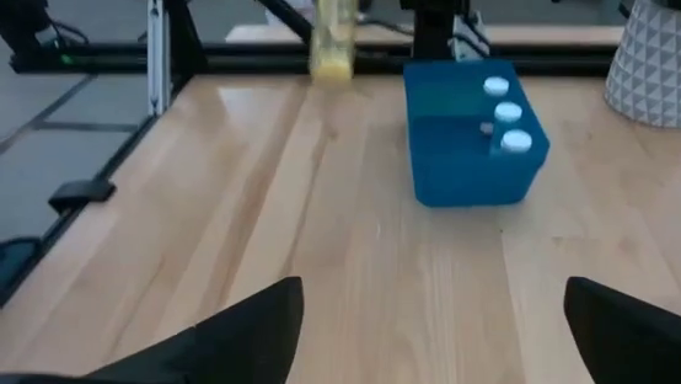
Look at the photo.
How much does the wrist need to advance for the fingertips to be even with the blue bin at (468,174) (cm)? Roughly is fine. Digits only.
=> 25
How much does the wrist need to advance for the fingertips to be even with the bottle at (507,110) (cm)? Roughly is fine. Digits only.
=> 32
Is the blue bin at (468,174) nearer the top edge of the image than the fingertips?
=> yes
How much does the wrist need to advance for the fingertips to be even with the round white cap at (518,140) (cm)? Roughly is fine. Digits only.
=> 27
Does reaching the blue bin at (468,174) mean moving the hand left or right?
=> right
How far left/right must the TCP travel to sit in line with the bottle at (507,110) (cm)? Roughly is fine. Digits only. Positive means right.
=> 10
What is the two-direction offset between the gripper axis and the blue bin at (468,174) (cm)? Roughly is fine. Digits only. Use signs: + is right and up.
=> (5, -3)
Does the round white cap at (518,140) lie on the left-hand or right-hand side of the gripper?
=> right
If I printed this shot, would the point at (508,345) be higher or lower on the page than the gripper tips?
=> lower
